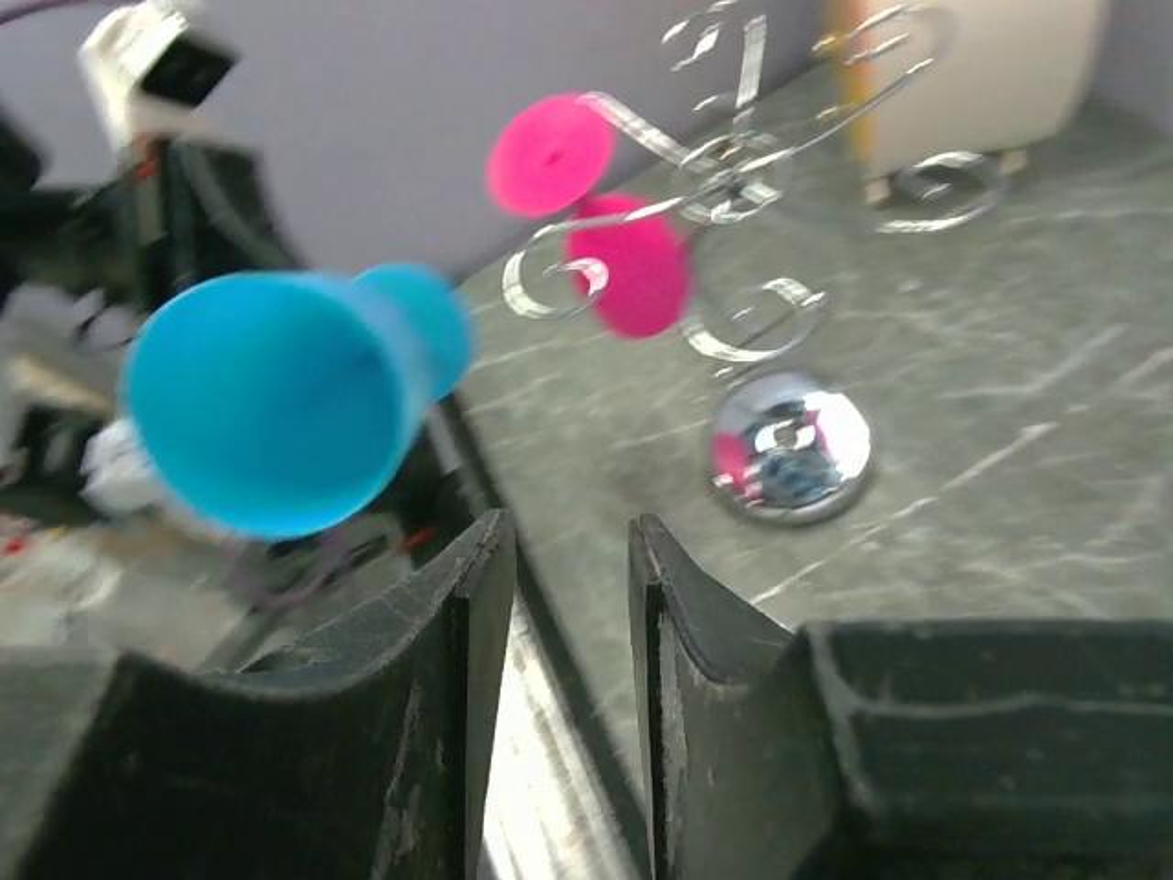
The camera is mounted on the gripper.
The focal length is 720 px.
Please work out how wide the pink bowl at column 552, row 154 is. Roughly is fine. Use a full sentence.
Edge to edge, the pink bowl at column 552, row 154 spans 0.07 meters.
